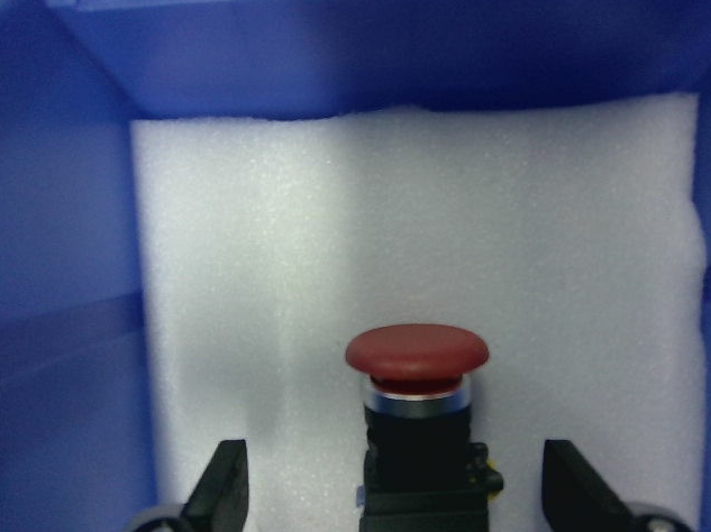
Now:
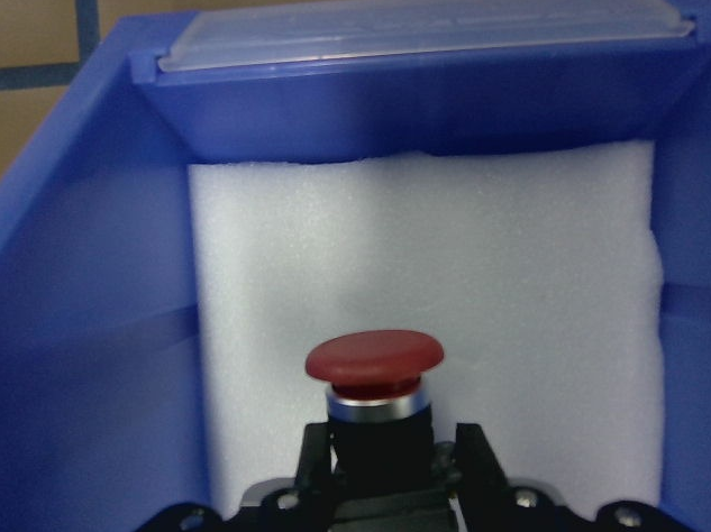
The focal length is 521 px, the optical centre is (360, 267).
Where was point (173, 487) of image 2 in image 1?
[105, 518]
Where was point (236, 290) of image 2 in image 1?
[190, 274]
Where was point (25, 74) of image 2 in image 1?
out of view
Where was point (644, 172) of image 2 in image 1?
[685, 131]
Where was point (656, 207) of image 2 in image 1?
[700, 173]
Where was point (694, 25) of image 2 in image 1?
out of view
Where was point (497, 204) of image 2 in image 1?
[507, 170]
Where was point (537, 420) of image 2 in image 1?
[553, 431]
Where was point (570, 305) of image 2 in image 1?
[594, 293]
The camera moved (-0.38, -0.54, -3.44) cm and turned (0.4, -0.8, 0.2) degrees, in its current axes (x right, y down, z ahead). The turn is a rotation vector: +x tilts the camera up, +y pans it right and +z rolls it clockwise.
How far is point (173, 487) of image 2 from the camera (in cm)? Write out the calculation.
Same point in image 1: (105, 518)
Lens distortion: small
Corrected for the turn = (105, 518) rotated by (-0.4, 0.8, -0.2) degrees = (114, 522)
Parallax in x = 114 − 173 = -59 px
Pixels from centre = 114 − 360 = -246 px
Depth = (focal length × move right − pixels from centre × move ahead) / parallax = (521 × (-0.38) − (-246) × (-3.44)) / (-59) = (-197.98 − 846.24) / (-59) = -1044.22 / (-59) = 17.7 cm
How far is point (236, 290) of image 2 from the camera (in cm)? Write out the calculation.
Same point in image 1: (190, 274)
Lens distortion: small
Corrected for the turn = (190, 274) rotated by (-0.4, 0.8, -0.2) degrees = (198, 278)
Parallax in x = 198 − 236 = -38 px
Pixels from centre = 198 − 360 = -162 px
Depth = (focal length × move right − pixels from centre × move ahead) / parallax = (521 × (-0.38) − (-162) × (-3.44)) / (-38) = (-197.98 − 557.28) / (-38) = -755.26 / (-38) = 19.9 cm
